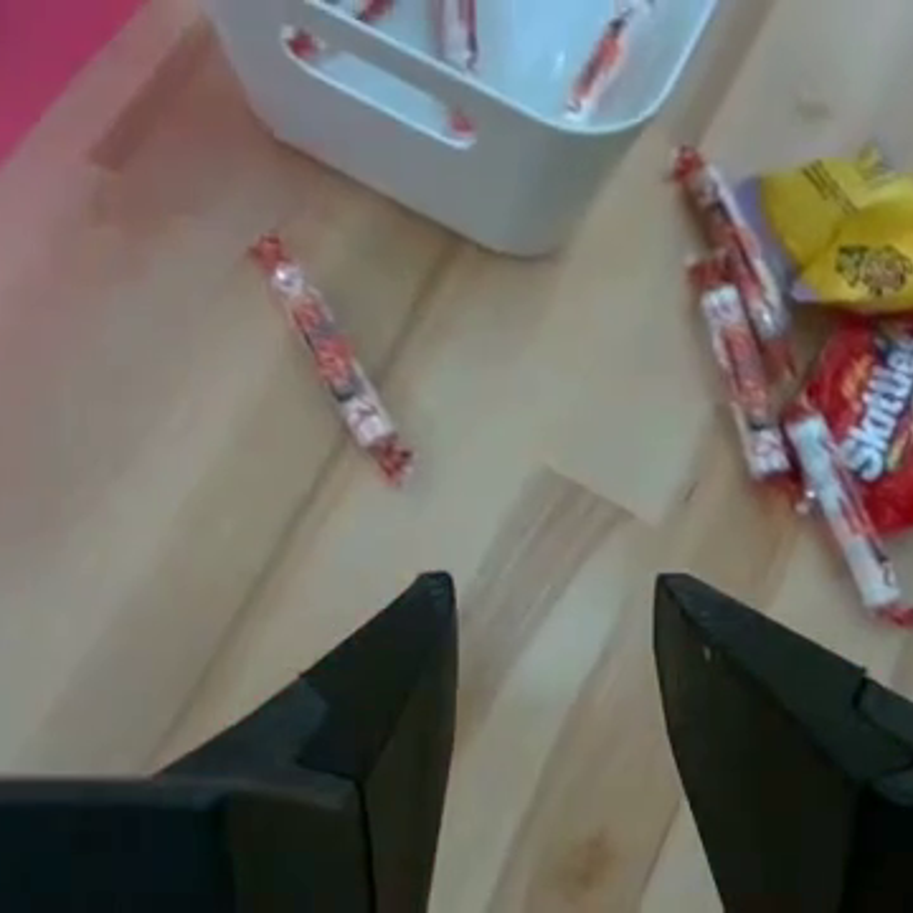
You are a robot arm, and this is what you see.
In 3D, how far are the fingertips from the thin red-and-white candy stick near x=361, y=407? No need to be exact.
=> 0.15 m from the fingertips.
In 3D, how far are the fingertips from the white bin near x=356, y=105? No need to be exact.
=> 0.17 m from the fingertips.
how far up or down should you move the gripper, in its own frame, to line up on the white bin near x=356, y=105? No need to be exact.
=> It's 0.07 m up in the gripper's frame.
